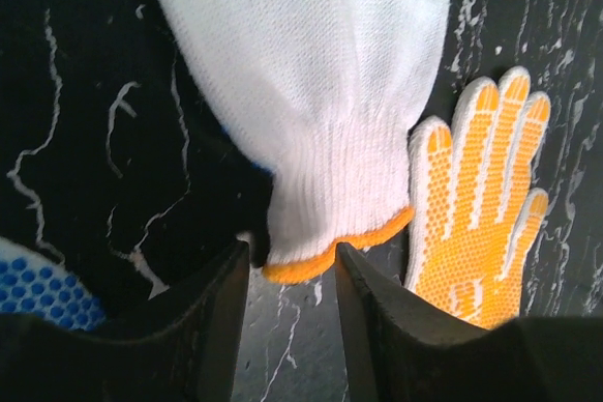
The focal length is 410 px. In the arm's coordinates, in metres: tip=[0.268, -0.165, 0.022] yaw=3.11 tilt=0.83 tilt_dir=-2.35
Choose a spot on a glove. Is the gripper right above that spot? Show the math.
Glove: at (310, 45)
Spot straight below the gripper: (284, 247)
Offset right in the picture ~ 0.007 m
Offset up in the picture ~ 0.070 m
Picture right, in the arm's axes = (cos(yaw), sin(yaw)) = (cos(3.11), sin(3.11)) = (-1.000, 0.032)
Picture up, in the arm's axes = (-sin(yaw), cos(yaw)) = (-0.032, -1.000)
Move = offset right * picture right + offset up * picture up = 0.007 * (-1.000, 0.032) + 0.070 * (-0.032, -1.000) = (-0.009, -0.070) m
Goal = tip + move = (0.268, -0.165) + (-0.009, -0.070) = (0.259, -0.235) m
Distance to move = sqrt((-0.009)**2 + (-0.070)**2) = 0.071 m
Lined up (within 0.02 m)? 0.071 >= 0.02, so no
